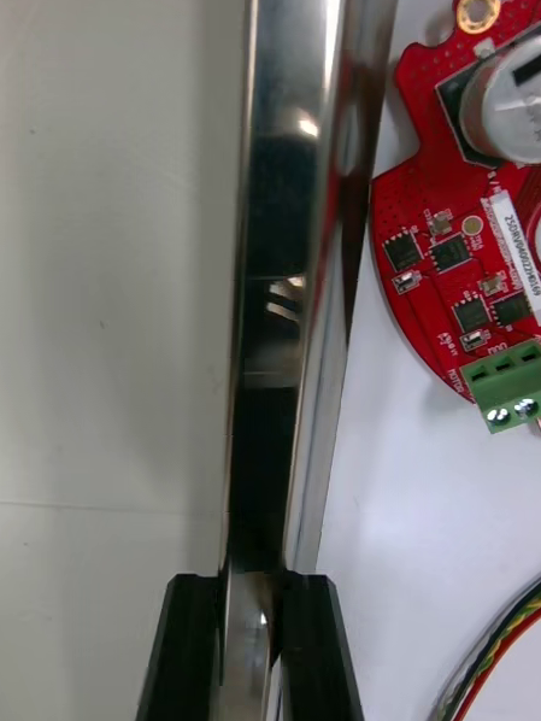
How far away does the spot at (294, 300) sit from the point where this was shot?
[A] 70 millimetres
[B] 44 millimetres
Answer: A
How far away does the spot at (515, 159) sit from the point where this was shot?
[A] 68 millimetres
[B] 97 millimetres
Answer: A
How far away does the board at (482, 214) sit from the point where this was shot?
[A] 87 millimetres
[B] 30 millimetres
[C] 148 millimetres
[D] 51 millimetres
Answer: A
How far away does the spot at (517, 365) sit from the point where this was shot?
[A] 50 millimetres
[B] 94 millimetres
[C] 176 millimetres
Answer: B
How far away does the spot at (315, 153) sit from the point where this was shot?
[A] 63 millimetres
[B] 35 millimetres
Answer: A
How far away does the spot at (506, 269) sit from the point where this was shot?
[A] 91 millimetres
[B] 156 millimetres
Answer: A
